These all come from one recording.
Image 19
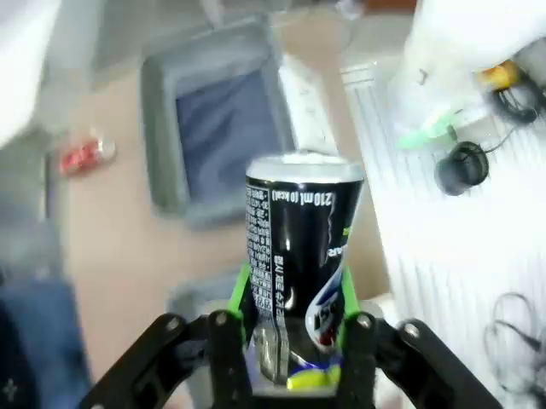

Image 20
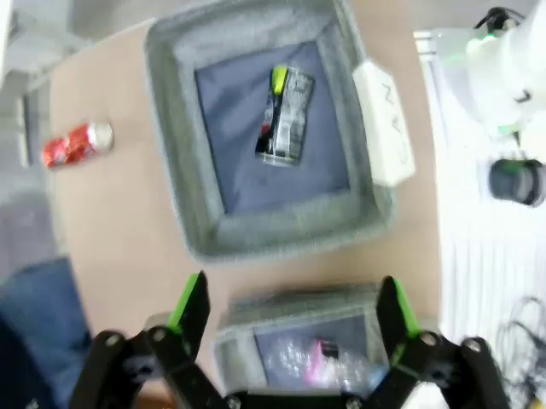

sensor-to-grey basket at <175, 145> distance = 33 centimetres
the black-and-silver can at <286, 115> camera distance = 33 centimetres
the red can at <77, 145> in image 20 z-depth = 39 centimetres
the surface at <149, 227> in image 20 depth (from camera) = 43 centimetres
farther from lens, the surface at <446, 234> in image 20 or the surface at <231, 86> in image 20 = the surface at <446, 234> in image 20
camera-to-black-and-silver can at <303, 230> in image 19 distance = 11 centimetres
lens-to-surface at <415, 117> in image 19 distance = 53 centimetres
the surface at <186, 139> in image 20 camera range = 36 centimetres
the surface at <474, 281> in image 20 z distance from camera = 50 centimetres
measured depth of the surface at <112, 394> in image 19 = 7 centimetres
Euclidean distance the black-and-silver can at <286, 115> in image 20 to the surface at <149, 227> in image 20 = 26 centimetres
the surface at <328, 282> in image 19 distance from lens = 12 centimetres
